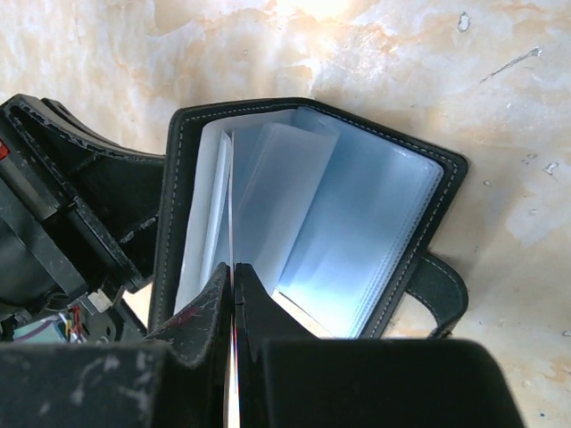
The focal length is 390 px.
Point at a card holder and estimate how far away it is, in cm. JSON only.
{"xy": [343, 186], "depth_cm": 17.5}
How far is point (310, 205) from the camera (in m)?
0.183
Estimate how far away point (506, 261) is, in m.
0.142
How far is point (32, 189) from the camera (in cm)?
15.7
